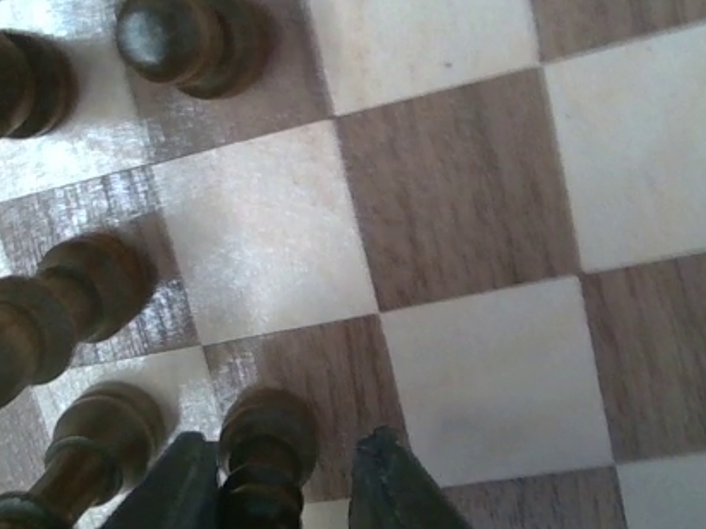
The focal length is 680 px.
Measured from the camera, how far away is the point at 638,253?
0.100m

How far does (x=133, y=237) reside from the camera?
106 mm

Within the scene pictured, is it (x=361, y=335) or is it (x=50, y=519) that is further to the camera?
(x=361, y=335)

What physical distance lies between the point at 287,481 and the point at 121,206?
0.049 metres

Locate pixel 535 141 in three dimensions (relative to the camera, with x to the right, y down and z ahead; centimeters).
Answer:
(2.5, -1.7, 9.7)

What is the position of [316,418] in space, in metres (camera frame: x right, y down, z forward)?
(-0.006, 0.025, 0.111)

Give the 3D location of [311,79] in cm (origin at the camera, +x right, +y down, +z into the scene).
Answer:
(-0.6, -2.7, 9.7)

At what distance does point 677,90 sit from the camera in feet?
0.309

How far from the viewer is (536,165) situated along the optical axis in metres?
0.098

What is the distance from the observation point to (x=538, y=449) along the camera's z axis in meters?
0.109

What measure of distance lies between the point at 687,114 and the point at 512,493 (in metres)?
0.062

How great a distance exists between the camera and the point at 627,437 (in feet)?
0.352

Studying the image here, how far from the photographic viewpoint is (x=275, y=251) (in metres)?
0.105

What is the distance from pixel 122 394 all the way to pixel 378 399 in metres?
0.042

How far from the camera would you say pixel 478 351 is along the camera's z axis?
106 millimetres

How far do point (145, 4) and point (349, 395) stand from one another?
2.63 inches

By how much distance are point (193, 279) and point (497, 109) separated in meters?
0.053

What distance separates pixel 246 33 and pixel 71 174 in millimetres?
38

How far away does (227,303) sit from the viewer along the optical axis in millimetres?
108
